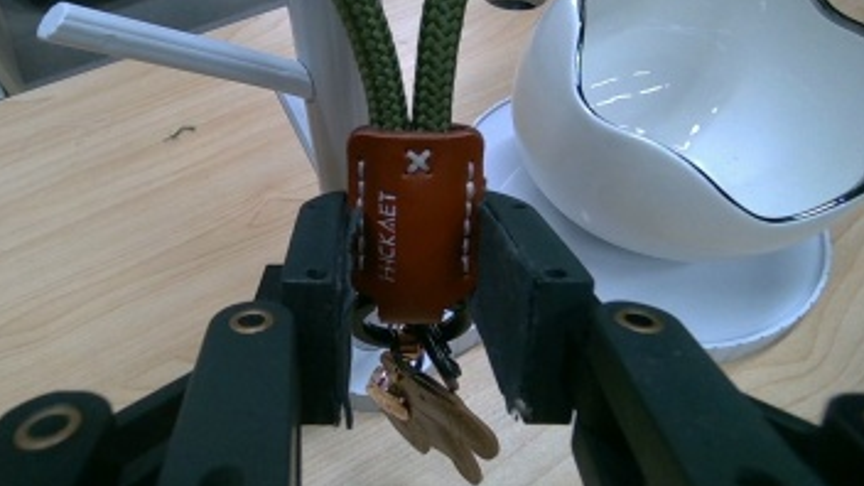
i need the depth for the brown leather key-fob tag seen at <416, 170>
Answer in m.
0.087
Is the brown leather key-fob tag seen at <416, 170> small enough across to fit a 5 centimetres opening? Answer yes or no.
Yes.
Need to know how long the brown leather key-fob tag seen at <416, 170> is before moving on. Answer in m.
0.033
